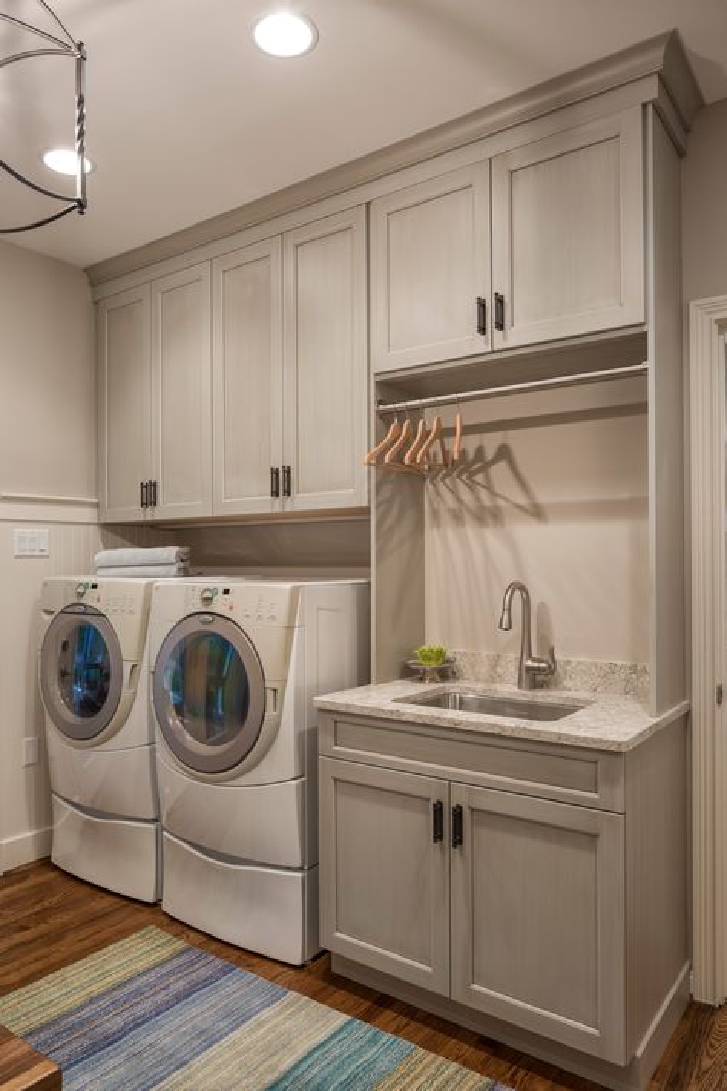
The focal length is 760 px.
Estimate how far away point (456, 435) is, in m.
2.604
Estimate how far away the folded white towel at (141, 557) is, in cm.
314.6
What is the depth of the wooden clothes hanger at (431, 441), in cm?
257.8
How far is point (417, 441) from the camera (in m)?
2.590
